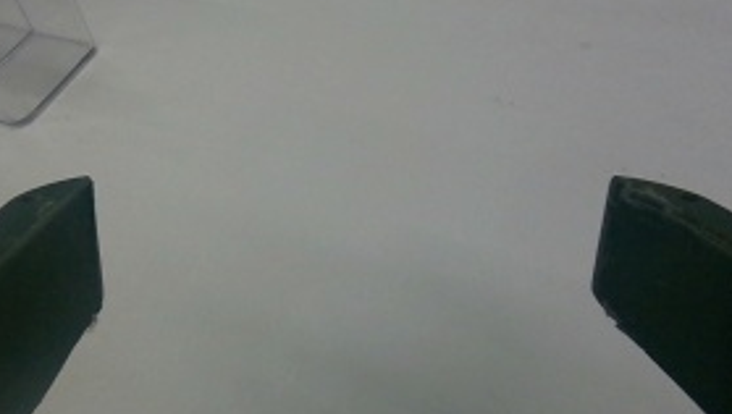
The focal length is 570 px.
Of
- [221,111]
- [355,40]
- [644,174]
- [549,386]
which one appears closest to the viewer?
[549,386]

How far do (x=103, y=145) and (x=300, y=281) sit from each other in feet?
0.343

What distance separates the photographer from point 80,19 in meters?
0.239

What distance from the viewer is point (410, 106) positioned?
0.759ft

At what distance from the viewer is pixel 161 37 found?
261mm

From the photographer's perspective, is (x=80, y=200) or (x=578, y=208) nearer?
(x=80, y=200)

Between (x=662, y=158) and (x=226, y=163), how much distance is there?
0.516 ft

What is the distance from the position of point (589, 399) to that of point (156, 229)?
0.474ft

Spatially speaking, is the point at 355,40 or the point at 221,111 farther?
the point at 355,40

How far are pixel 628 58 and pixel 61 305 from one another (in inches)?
9.36

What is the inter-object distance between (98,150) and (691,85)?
0.236 m

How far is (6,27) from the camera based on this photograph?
8.21 inches

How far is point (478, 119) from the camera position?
0.226 metres

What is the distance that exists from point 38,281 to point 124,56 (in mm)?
213

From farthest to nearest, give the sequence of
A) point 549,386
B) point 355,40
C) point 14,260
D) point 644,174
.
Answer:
point 355,40
point 644,174
point 549,386
point 14,260

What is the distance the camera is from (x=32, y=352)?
7.1 cm

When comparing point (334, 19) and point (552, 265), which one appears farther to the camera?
point (334, 19)

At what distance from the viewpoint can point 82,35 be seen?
24.4 cm

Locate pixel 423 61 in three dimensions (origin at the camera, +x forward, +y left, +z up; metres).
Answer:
(0.247, -0.024, 0.063)

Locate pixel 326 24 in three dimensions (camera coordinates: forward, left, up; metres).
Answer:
(0.264, 0.019, 0.086)

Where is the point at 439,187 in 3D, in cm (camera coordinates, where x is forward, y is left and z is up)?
(20.7, -2.5, 0.7)

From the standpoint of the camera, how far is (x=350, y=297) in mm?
183

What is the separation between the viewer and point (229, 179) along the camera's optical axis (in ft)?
0.689
